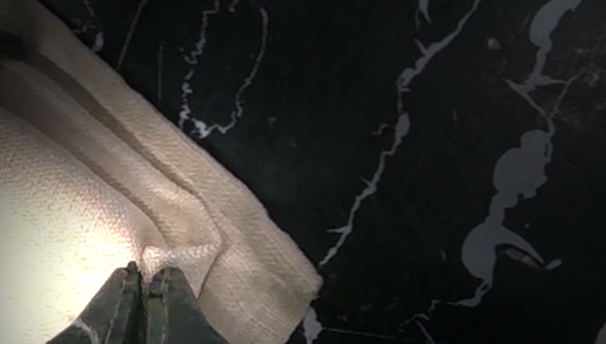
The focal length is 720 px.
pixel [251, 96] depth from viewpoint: 16 cm
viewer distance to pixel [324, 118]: 15 cm
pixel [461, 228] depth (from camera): 14 cm
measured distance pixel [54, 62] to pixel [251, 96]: 6 cm
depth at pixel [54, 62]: 18 cm
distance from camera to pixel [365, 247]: 15 cm
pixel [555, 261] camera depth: 13 cm
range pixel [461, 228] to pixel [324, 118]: 3 cm
